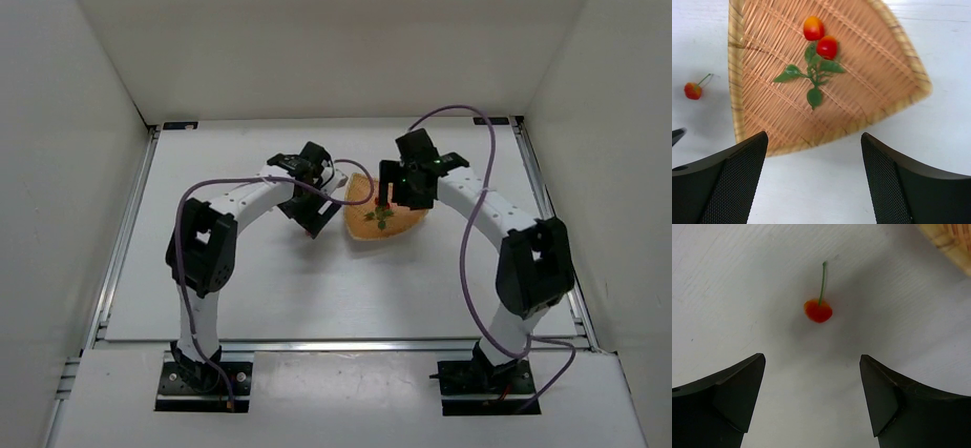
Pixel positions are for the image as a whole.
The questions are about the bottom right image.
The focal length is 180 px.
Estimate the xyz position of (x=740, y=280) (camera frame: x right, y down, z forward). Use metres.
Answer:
(-0.070, -0.052, 0.165)

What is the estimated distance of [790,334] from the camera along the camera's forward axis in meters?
0.196

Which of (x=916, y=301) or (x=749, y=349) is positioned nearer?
(x=916, y=301)

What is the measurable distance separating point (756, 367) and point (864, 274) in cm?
11.6

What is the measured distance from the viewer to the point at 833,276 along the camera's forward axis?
0.158 meters

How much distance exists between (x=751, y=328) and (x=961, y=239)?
0.602 feet

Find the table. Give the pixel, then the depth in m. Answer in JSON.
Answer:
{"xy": [719, 280], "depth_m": 0.166}

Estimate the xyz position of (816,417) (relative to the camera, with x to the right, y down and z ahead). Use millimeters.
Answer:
(-2, 124, 283)

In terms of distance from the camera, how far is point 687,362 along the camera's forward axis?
0.760 feet

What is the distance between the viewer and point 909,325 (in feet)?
0.592

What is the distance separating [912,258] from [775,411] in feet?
0.868

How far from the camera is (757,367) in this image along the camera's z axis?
0.446ft

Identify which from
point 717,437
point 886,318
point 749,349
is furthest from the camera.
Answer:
point 749,349

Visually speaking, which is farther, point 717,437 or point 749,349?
point 749,349

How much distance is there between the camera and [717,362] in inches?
8.98

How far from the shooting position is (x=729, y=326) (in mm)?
195

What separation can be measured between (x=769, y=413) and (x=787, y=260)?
0.768 feet

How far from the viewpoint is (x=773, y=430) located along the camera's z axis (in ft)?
1.035
